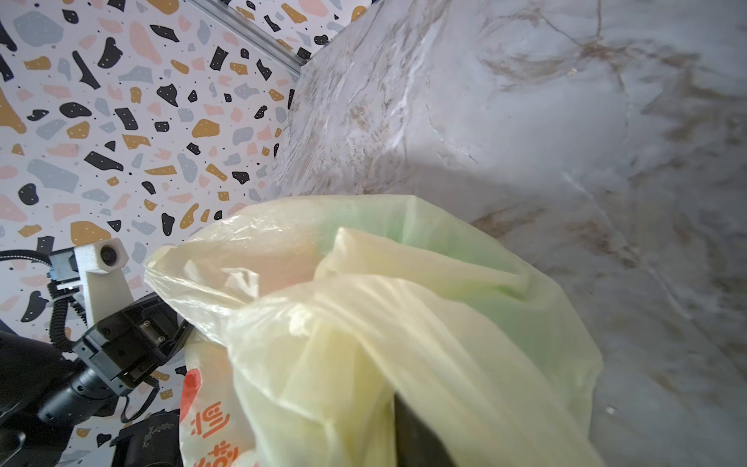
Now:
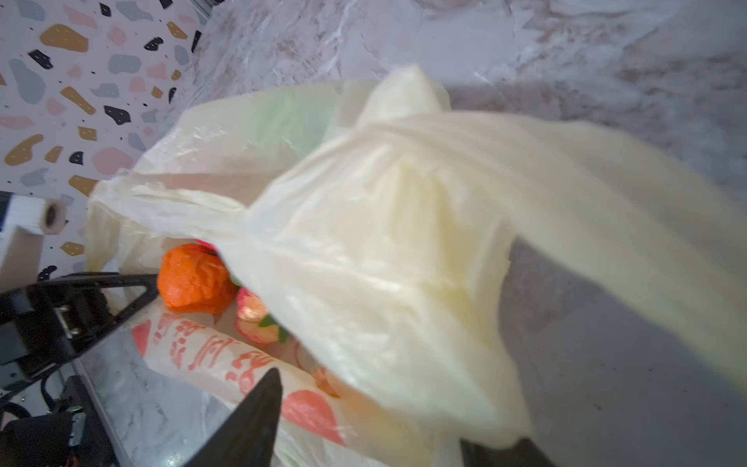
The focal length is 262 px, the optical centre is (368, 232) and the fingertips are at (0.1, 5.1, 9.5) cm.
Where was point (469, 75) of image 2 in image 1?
[557, 177]
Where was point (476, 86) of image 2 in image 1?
[567, 196]
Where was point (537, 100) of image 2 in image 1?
[665, 235]
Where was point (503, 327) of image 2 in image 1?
out of view
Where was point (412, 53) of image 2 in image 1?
[482, 136]
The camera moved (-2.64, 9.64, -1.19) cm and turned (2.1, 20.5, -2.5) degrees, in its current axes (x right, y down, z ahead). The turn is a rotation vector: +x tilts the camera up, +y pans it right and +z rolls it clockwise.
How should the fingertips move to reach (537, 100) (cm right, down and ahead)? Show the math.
In image 1: (665, 235)
Lens distortion: small
Corrected for the turn = (665, 235) rotated by (-2.1, -20.5, 2.5) degrees = (508, 251)
Disparity in y = 251 − 100 = 151 px
Pixels from centre = 251 − 232 = 19 px
Depth = (focal length × move down − pixels from centre × move ahead) / disparity = (262 × 9.64 − 19 × (-1.19)) / 151 = (2525.68 − (-22.61)) / 151 = 2548.29 / 151 = 16.9 cm
Right of the camera ≈ 10.9 cm
Down from the camera ≈ -8.0 cm
Offset = (right, down, depth) − fingertips = (10.9, -8.0, 16.9) − (0.1, 5.1, 9.5) = (10.8, -13.1, 7.4) cm
Between the fingers? no
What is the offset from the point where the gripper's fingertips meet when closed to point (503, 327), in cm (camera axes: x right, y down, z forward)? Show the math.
In image 1: out of view, so can't triangulate
Depth by eye ≈ 15.1 cm
Right of the camera ≈ 7.8 cm
Down from the camera ≈ 5.1 cm
Offset = (right, down, depth) − fingertips = (7.8, 5.1, 15.1) − (0.1, 5.1, 9.5) = (7.7, 0.0, 5.6) cm
Between the fingers? no
